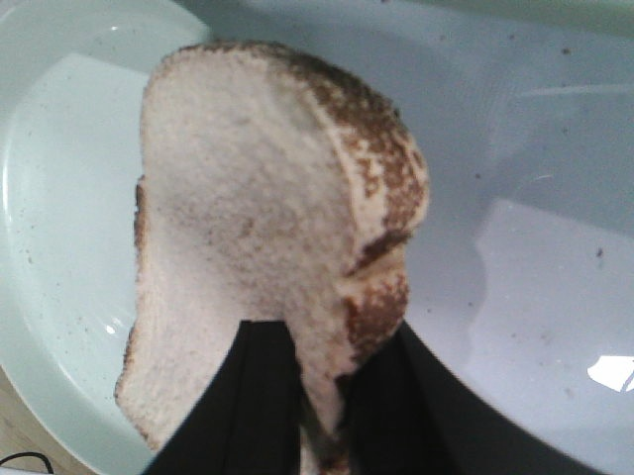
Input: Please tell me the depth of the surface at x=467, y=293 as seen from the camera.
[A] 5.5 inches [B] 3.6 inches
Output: A
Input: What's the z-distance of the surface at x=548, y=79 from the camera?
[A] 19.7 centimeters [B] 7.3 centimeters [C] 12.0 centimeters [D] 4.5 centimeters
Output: C
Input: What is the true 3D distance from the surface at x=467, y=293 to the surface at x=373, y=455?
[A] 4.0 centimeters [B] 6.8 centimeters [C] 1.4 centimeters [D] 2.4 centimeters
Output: B
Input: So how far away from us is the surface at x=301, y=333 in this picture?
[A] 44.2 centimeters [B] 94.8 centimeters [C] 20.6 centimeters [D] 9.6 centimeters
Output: D
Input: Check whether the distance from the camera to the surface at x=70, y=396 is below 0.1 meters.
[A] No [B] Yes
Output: A
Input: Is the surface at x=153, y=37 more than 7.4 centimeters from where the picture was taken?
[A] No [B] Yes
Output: B
